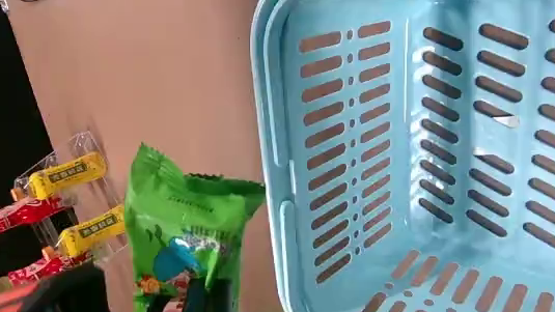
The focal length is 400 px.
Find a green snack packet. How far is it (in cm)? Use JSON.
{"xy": [185, 220], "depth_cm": 15.0}
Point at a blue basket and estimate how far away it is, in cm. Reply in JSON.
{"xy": [409, 56], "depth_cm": 38.1}
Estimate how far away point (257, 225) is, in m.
0.647
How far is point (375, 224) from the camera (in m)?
0.415
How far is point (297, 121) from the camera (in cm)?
31.0
